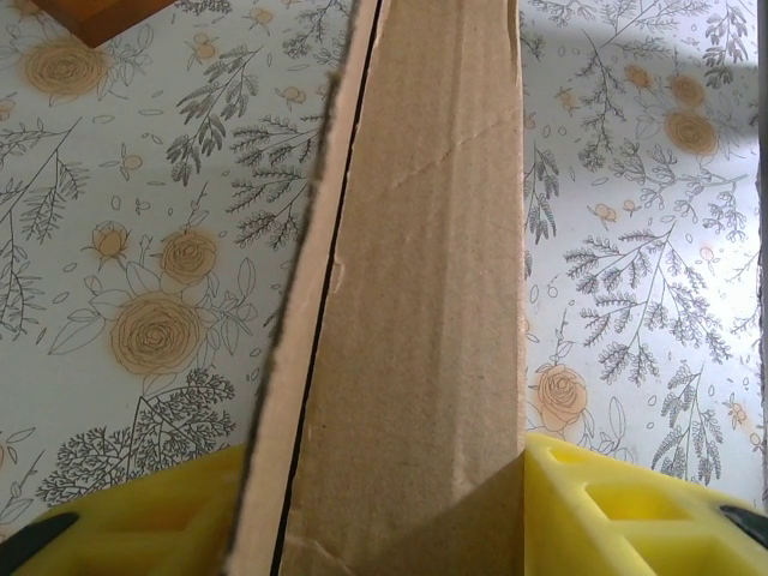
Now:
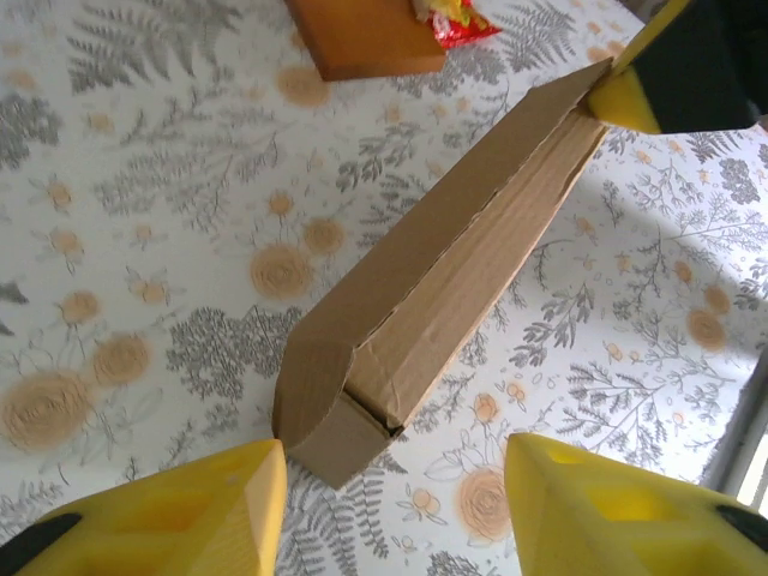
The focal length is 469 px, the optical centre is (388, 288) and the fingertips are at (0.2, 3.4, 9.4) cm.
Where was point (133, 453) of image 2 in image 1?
out of view
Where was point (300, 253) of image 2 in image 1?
[168, 294]
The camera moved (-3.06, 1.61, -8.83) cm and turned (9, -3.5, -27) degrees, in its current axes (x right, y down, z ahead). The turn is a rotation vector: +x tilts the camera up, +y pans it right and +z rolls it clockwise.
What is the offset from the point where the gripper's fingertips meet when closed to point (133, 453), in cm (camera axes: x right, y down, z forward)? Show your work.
Same point in image 1: out of view, so can't triangulate
Depth by eye ~ 24.2 cm
Right of the camera ~ -13.3 cm
Down from the camera ~ 8.6 cm
Offset = (right, down, depth) - fingertips = (-13.3, 8.6, 24.2) - (0.2, 3.4, 9.4) = (-13.5, 5.2, 14.8) cm
Between the fingers? no
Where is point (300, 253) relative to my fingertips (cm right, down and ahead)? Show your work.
Same point in image 1: (168, 294)
Lens distortion: small
Corrected for the turn = (168, 294) rotated by (-9, 3.5, 27) degrees = (205, 273)
Parallax in x = 205 - 300 = -95 px
Pixels from centre = 205 - 388 = -183 px
Depth = (focal length * move right - pixels from centre * move ahead) / parallax = (469 * (-3.06) - (-183) * (-8.83)) / (-95) = (-1435.14 - 1615.89) / (-95) = -3051.03 / (-95) = 32.1 cm
Right of the camera = (x - centre x) * depth / focal length = (300 - 388) * 32.1 / 469 = -6.0 cm
Down from the camera = (y - centre y) * depth / focal length = (253 - 288) * 32.1 / 469 = -2.4 cm
Offset = (right, down, depth) - fingertips = (-6.0, -2.4, 32.1) - (0.2, 3.4, 9.4) = (-6.2, -5.8, 22.7) cm
Between the fingers? no
